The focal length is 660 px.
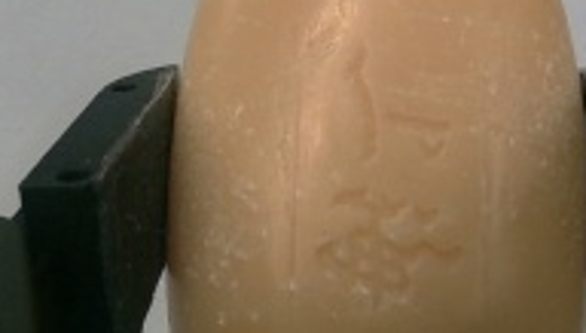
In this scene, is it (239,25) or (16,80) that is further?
(16,80)

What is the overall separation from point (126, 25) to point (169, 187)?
0.096 m

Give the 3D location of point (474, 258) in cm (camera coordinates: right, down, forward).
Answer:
(2.2, 1.1, 8.0)

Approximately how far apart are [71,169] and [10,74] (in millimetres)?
116

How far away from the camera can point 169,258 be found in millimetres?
94

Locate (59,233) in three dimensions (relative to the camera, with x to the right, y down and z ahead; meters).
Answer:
(-0.026, 0.007, 0.075)

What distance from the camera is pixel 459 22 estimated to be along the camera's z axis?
0.282ft

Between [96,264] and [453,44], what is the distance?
0.052m

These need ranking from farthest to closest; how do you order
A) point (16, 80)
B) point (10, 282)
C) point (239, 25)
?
point (16, 80)
point (239, 25)
point (10, 282)

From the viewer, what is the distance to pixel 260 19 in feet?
0.295

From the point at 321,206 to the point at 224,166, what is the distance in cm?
1.5

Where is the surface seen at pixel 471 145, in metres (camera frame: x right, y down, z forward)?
(0.023, -0.003, 0.082)

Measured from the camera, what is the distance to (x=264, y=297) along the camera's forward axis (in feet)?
0.268

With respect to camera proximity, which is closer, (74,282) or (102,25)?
(74,282)

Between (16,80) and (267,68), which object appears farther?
(16,80)

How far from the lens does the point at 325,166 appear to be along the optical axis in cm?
8.1

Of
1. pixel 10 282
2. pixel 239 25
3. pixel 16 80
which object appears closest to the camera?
pixel 10 282

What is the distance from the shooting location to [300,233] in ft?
0.265

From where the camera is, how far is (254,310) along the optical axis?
3.24 inches

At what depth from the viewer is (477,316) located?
3.13 inches

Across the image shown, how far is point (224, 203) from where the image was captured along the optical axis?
86mm
